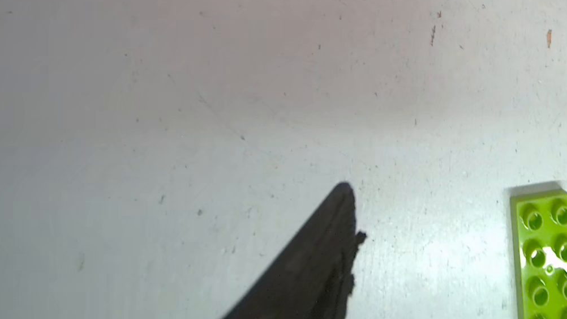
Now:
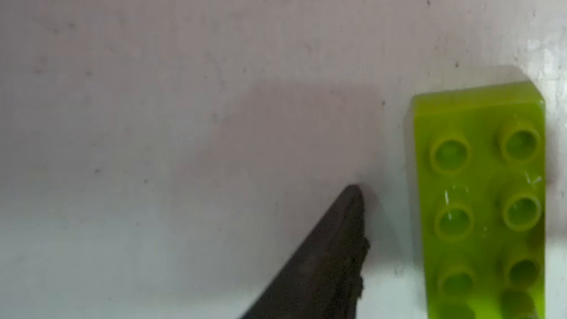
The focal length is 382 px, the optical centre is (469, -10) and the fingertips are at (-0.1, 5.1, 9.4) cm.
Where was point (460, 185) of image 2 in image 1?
[540, 238]
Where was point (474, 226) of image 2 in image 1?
[547, 262]
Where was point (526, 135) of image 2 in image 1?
[566, 211]
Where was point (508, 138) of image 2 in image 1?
[558, 213]
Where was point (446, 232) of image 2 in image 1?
[535, 264]
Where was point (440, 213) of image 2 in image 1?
[532, 253]
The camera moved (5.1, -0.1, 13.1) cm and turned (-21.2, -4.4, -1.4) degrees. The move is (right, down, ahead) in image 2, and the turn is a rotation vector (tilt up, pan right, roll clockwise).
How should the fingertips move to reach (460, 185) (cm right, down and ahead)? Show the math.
Match in image 1: (540, 238)
Lens distortion: small, but non-square pixels can throw off triangulation
Depth ≈ 9.0 cm
Right of the camera ≈ -0.2 cm
Down from the camera ≈ 4.3 cm
From the fingertips = (right, down, depth) − fingertips = (-0.2, 4.3, 9.0) − (-0.1, 5.1, 9.4) = (-0.1, -0.8, -0.4) cm
If I closed now, would that point be between the fingertips? yes
